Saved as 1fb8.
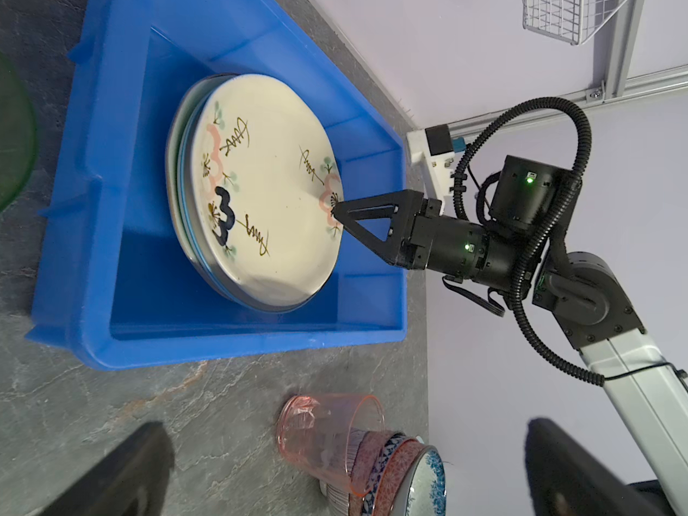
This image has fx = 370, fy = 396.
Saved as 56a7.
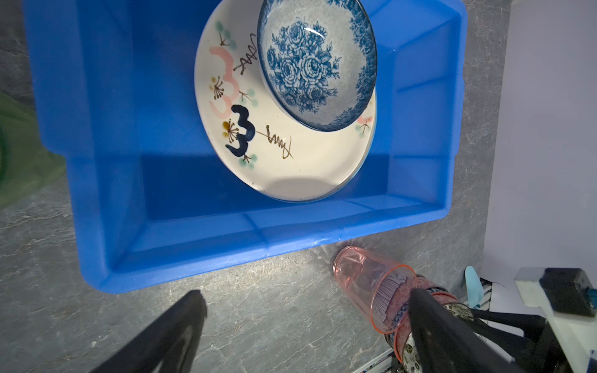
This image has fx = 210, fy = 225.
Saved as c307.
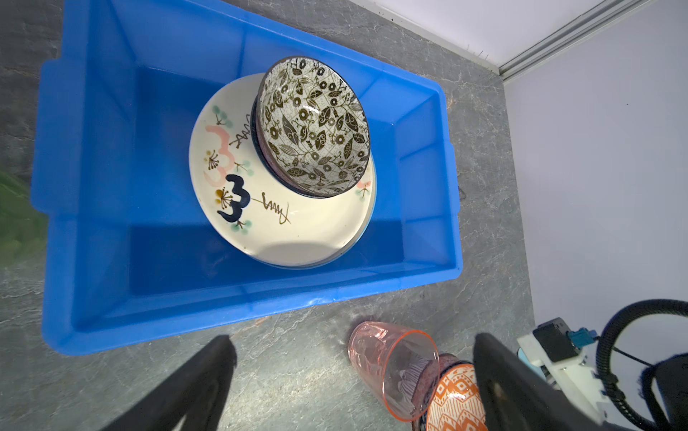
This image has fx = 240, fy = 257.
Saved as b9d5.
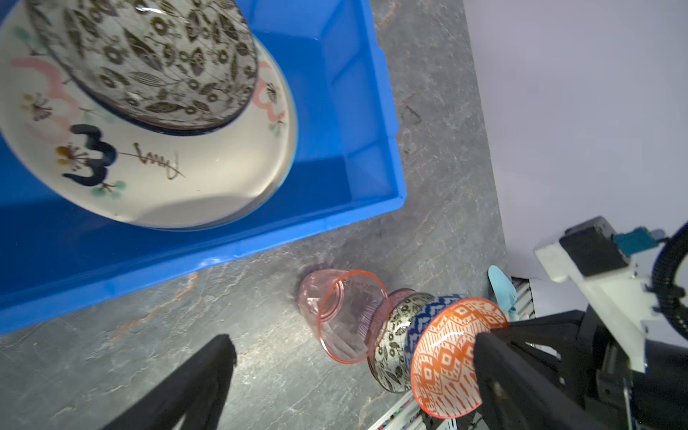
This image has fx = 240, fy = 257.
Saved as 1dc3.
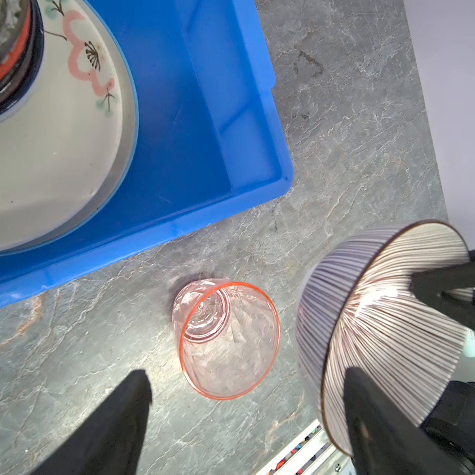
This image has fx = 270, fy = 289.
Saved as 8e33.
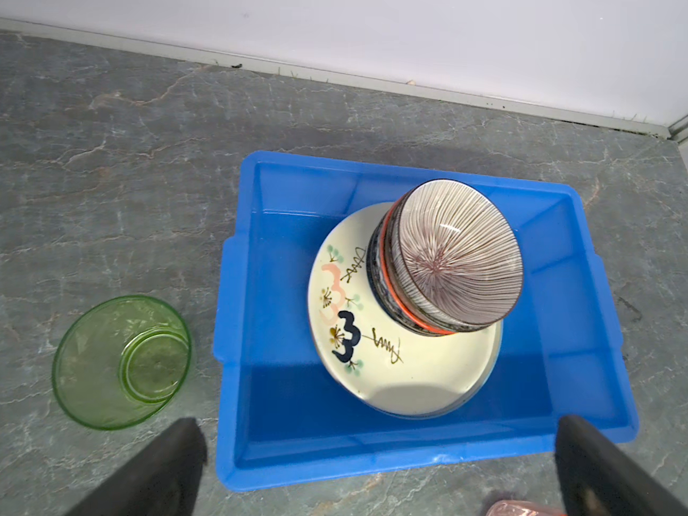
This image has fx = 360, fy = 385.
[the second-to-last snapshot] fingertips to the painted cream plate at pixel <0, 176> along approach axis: 126 millimetres
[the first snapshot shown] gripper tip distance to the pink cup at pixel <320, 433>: 287 millimetres
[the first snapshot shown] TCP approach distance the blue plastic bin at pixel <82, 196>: 107 millimetres
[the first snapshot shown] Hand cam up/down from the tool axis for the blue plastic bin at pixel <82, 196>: up
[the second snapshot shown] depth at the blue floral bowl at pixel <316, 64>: 221 millimetres
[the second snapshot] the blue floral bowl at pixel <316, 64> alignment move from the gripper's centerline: right 18 millimetres, then up 93 millimetres
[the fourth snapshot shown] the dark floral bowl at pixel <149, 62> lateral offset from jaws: left 153 millimetres
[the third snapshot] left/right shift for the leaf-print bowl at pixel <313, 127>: left 35 millimetres
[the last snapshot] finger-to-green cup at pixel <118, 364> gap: 322 millimetres
